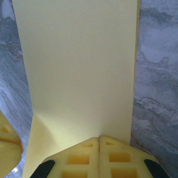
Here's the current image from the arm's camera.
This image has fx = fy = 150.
<question>Is the tall yellow strip seen at (82, 67) more than 5.8 cm from where the picture was taken? Yes or no?</question>
<answer>yes</answer>
<question>What distance is there between the surface at (45, 58) and the tall yellow strip seen at (82, 67)?</question>
<answer>3.7 cm</answer>
<question>Hey, which is nearer the camera, the surface at (45, 58) or the surface at (44, 169)?</question>
<answer>the surface at (44, 169)</answer>
<question>I want to know how far the surface at (94, 78) is from the camera.</question>
<answer>8.4 cm</answer>
<question>Estimate how far from the lens the surface at (39, 138) is.</question>
<answer>15.0 cm</answer>
<question>how far is the surface at (44, 169) from the surface at (94, 78) in real life</question>
<answer>5.1 cm</answer>
<question>Compute the depth of the surface at (79, 23) in camera coordinates.</question>
<answer>8.1 cm</answer>
